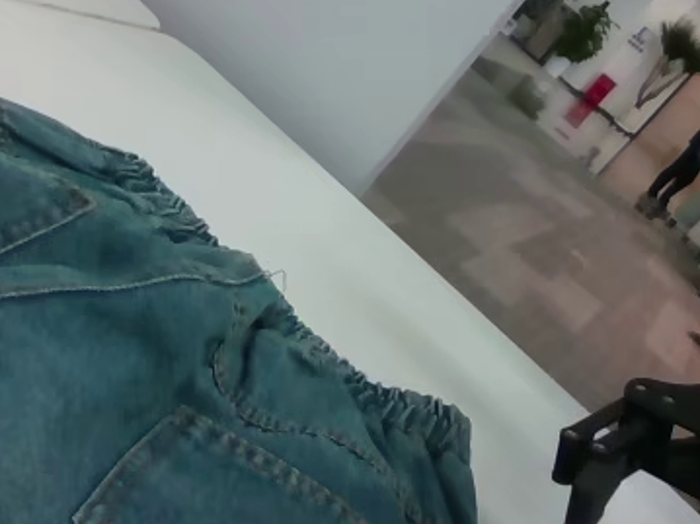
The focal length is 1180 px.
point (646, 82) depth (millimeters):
5404
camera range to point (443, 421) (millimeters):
531
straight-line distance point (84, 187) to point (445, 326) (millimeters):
317
